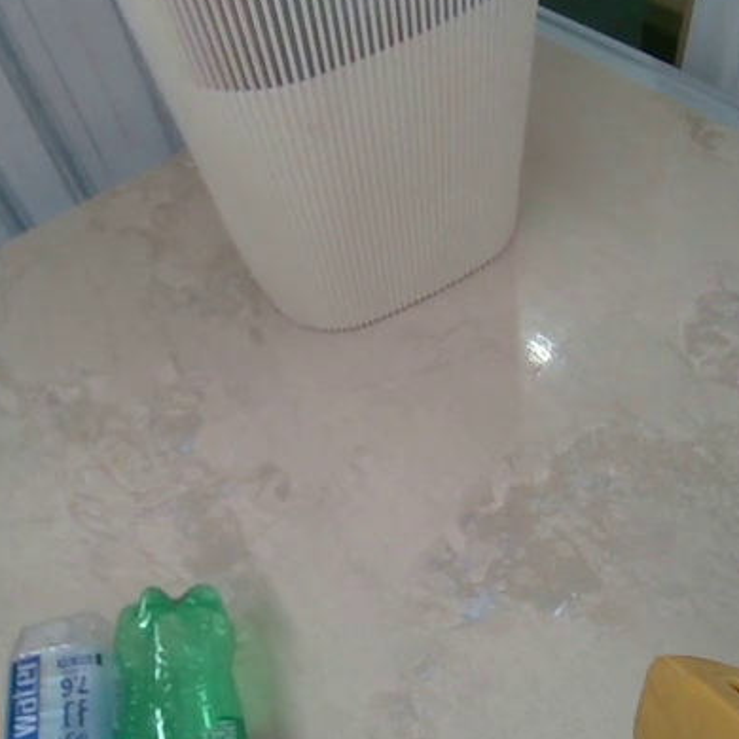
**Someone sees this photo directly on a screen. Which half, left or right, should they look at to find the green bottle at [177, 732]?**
Left

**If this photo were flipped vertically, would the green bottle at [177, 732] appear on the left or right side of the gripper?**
Left

